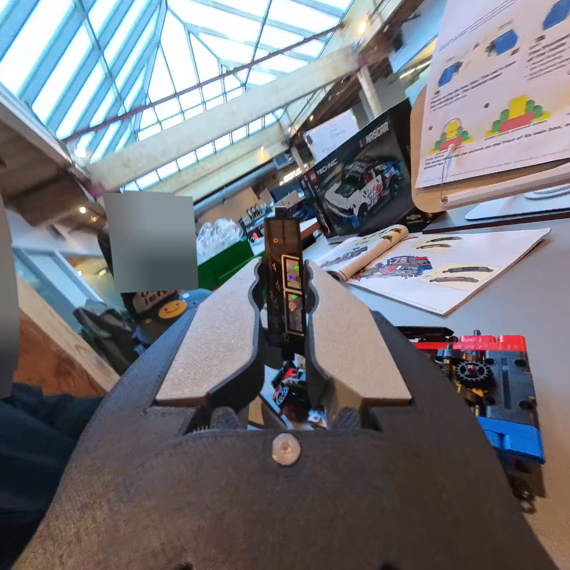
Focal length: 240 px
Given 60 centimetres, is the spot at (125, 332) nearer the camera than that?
No.
